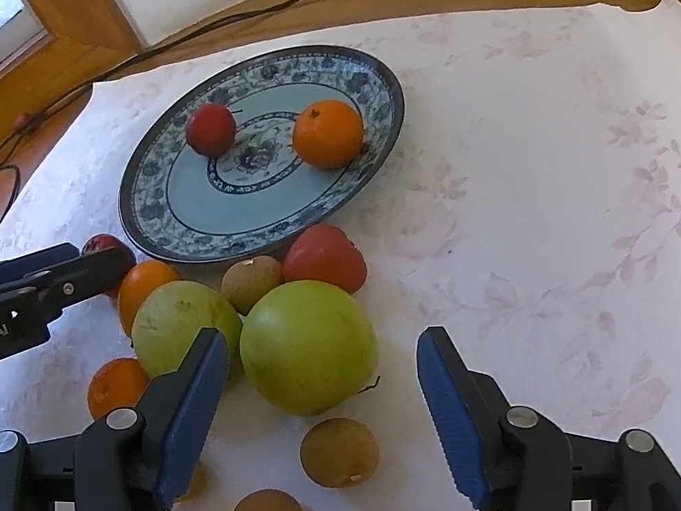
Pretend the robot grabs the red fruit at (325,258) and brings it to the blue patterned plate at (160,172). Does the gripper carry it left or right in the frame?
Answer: left
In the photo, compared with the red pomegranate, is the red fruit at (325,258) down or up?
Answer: down
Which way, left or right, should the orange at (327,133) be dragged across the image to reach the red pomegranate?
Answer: left
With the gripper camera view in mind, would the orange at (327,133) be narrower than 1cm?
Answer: No
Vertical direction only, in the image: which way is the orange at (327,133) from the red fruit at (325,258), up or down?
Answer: up
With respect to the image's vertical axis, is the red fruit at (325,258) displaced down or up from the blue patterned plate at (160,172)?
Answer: down
